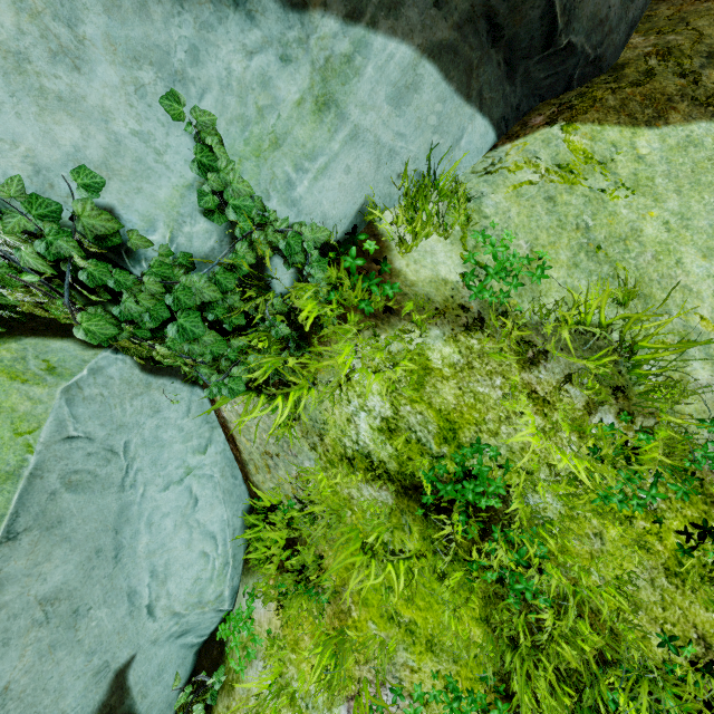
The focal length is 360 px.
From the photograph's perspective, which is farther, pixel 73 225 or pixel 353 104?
pixel 353 104

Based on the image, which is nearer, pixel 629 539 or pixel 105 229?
pixel 105 229

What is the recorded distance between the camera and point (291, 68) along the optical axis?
216cm

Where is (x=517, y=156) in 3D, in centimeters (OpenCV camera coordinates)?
(121, -151, 270)

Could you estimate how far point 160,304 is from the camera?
79.0 inches

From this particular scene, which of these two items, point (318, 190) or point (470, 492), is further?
point (470, 492)

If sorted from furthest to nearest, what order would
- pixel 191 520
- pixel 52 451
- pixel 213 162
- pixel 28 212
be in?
pixel 191 520 → pixel 52 451 → pixel 213 162 → pixel 28 212

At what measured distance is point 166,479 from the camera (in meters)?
2.88

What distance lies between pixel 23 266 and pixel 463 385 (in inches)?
104

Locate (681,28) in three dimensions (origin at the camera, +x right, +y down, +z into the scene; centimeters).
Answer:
(266, -270, 293)

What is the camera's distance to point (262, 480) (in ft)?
10.8

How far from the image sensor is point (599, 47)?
2660 mm

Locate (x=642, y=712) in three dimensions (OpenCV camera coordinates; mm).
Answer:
(1583, 1973, 1982)

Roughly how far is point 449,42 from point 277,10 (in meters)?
1.09

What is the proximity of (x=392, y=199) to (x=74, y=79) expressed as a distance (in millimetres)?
1912

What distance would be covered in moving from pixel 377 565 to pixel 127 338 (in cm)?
242

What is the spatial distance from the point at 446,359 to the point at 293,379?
1.12 meters

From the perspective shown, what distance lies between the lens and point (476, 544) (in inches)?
103

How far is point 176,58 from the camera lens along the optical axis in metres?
1.95

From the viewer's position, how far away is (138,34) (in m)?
1.81

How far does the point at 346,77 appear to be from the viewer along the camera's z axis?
2.20 metres

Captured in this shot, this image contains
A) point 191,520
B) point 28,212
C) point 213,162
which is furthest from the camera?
point 191,520

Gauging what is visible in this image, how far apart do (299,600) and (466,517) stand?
1481 millimetres
